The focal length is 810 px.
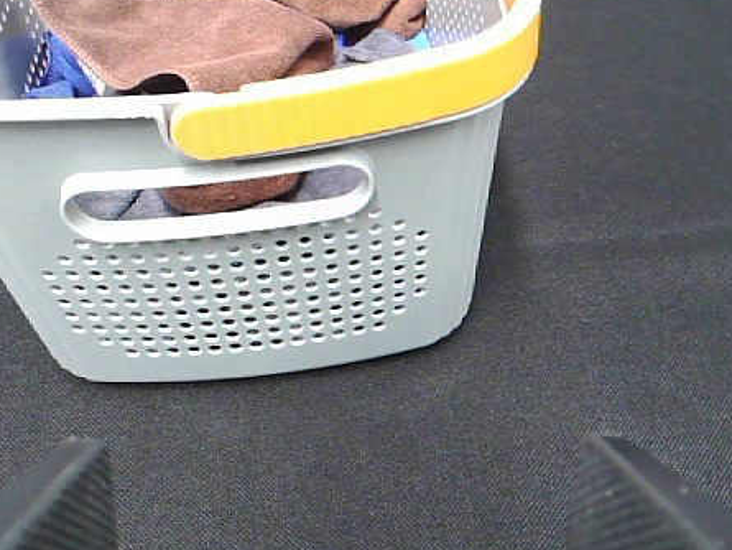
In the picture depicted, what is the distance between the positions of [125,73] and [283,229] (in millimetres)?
152

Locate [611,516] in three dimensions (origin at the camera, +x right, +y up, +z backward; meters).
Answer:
(0.032, -0.031, -0.106)

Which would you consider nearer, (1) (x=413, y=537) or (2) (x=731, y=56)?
(1) (x=413, y=537)

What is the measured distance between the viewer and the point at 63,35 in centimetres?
41.8

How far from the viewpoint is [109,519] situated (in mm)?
116

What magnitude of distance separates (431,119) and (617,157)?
27.3 cm

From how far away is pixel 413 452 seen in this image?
39.9 cm

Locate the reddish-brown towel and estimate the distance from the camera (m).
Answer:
(186, 13), 0.444 m

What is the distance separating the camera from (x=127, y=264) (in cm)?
34.3

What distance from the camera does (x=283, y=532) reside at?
373mm

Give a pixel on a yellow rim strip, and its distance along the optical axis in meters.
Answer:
(359, 94), 0.281 meters

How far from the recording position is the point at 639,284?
0.462 m

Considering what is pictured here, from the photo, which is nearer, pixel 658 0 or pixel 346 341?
pixel 346 341

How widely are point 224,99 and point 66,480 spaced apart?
19.6 cm

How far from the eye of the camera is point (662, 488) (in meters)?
0.100

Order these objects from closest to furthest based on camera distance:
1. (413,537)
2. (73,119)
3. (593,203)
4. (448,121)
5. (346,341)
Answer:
(73,119) → (448,121) → (413,537) → (346,341) → (593,203)

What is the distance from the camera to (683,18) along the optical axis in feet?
2.061

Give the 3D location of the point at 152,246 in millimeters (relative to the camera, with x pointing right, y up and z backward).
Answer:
(-89, 12, -334)

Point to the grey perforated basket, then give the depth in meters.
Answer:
[278,277], 0.359 meters

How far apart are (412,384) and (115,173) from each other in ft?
0.642
